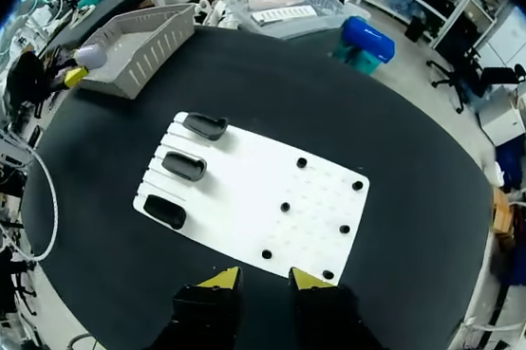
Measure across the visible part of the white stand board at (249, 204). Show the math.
Actual size ≈ 15.8 cm
Endpoints: (230, 256), (274, 140)
Size in the image = √((274 − 230)² + (256 − 140)²) = 124 px
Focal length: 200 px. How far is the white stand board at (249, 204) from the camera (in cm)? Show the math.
Distance from the camera = focal length × actual size / size in the image = 200 × 15.8 / 124 = 25.5 cm
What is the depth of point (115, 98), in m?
0.29
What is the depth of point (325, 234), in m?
0.24
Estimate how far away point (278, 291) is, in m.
0.23
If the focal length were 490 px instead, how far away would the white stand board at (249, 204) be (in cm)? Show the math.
Distance from the camera = focal length × actual size / size in the image = 490 × 15.8 / 124 = 62.4 cm
